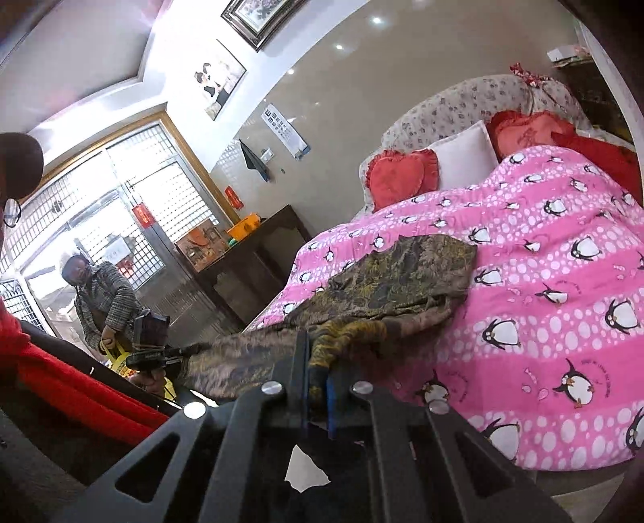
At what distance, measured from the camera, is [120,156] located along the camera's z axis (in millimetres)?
1960

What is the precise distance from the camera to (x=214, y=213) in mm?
2692

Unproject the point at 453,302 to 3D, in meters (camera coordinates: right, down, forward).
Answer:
(0.202, 0.060, 0.336)

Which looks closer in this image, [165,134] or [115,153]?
[115,153]

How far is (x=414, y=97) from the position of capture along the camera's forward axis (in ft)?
3.701

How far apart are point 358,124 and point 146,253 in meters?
2.290

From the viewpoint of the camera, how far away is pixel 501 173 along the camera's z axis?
0.523 meters

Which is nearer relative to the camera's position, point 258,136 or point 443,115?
point 443,115

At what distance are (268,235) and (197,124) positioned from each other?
165.8 centimetres

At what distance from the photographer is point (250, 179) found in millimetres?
2350

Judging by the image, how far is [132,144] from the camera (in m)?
2.073

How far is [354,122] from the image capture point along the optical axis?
1.445m

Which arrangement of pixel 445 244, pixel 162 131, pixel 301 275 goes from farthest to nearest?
1. pixel 162 131
2. pixel 301 275
3. pixel 445 244

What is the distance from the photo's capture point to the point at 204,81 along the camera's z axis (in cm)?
181.1

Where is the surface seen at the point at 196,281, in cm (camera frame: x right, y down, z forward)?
(-131.6, 20.2, 234.2)

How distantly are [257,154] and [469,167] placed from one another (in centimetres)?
184.8

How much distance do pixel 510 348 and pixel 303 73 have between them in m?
1.866

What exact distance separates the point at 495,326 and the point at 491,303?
0.146ft

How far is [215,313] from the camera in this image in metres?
2.465

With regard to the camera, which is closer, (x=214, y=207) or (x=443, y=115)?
(x=443, y=115)

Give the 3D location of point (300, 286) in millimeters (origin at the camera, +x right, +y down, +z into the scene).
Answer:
(-70, 82, 811)

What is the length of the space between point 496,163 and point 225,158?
2.464m

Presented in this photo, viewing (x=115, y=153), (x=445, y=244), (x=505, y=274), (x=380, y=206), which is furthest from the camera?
(x=115, y=153)
